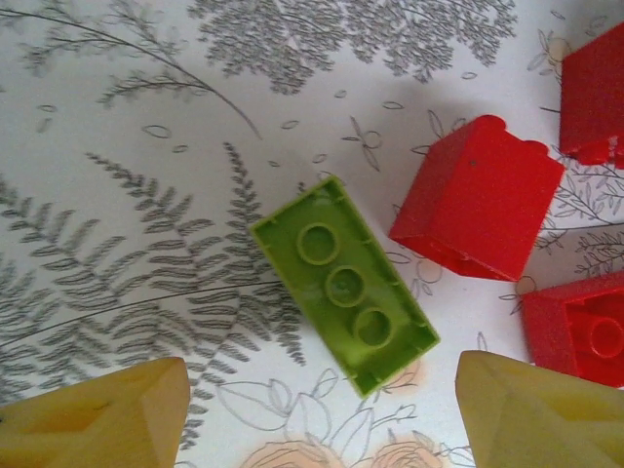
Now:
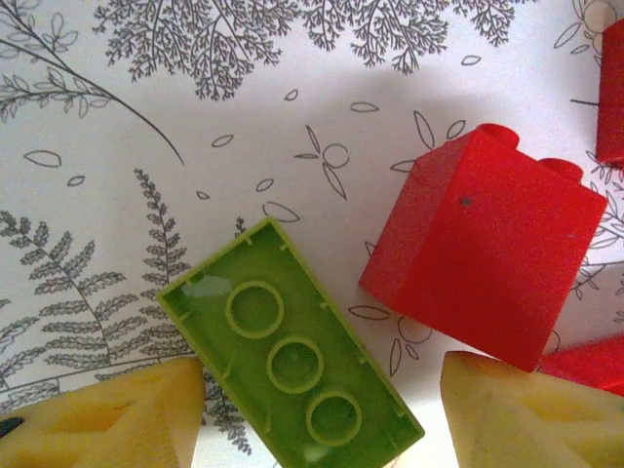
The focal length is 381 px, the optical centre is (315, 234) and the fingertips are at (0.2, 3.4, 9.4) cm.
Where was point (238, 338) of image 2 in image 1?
[305, 265]
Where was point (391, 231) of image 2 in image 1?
[414, 194]
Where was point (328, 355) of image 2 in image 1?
[370, 279]
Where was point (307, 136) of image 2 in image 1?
[351, 125]
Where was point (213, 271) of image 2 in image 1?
[290, 213]
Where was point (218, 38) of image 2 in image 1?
[289, 50]
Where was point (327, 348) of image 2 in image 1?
[369, 274]
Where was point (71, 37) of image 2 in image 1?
[182, 44]
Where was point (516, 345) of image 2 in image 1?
[504, 266]
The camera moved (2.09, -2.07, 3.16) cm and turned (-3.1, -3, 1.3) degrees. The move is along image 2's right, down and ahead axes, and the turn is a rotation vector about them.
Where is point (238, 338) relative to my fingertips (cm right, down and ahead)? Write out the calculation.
Same point in image 1: (305, 265)
Lens distortion: small
Corrected for the turn = (305, 265) rotated by (3.1, 3, -1.3) degrees = (325, 244)
Disparity in y = 244 - 338 = -94 px
Pixels from centre = 244 - 234 = 10 px
Depth = (focal length * move down - pixels from centre * move ahead) / disparity = (381 * (-2.07) - 10 * 3.16) / (-94) = (-788.67 - 31.6) / (-94) = -820.27 / (-94) = 8.7 cm
Right of the camera = (x - centre x) * depth / focal length = (238 - 315) * 8.7 / 381 = -1.8 cm
Down from the camera = (y - centre y) * depth / focal length = (338 - 234) * 8.7 / 381 = 2.4 cm
Offset = (right, down, depth) - fingertips = (-1.8, 2.4, 8.7) - (0.2, 3.4, 9.4) = (-2.0, -1.0, -0.7) cm
If I closed now, would that point be between the fingertips? maybe
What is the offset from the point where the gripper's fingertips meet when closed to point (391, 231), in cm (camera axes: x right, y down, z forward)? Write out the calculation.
Same point in image 1: (414, 194)
Lens distortion: small
Corrected for the turn = (414, 194) rotated by (3.1, 3, -1.3) degrees = (435, 170)
Disparity in y = 170 - 231 = -61 px
Pixels from centre = 170 - 234 = -64 px
Depth = (focal length * move down - pixels from centre * move ahead) / disparity = (381 * (-2.07) - (-64) * 3.16) / (-61) = (-788.67 - (-202.24)) / (-61) = -586.43 / (-61) = 9.6 cm
Right of the camera = (x - centre x) * depth / focal length = (391 - 315) * 9.6 / 381 = 1.9 cm
Down from the camera = (y - centre y) * depth / focal length = (231 - 234) * 9.6 / 381 = -0.1 cm
Offset = (right, down, depth) - fingertips = (1.9, -0.1, 9.6) - (0.2, 3.4, 9.4) = (1.7, -3.5, 0.2) cm
If I closed now, would that point be between the fingertips? no
